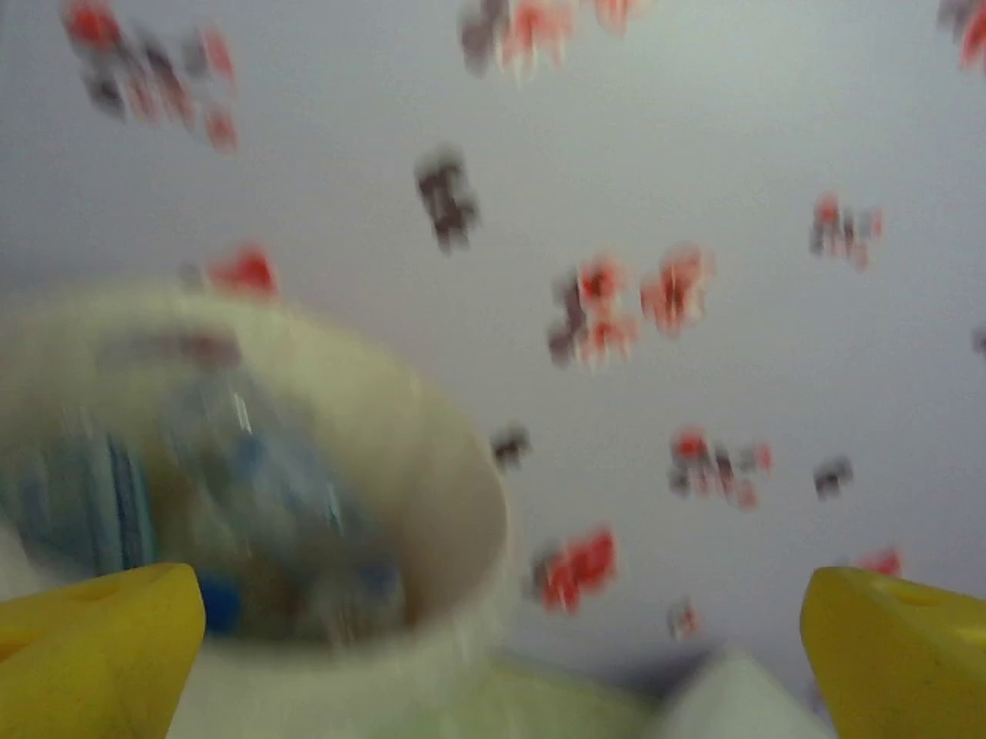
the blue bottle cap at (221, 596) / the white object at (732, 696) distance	54.1 cm
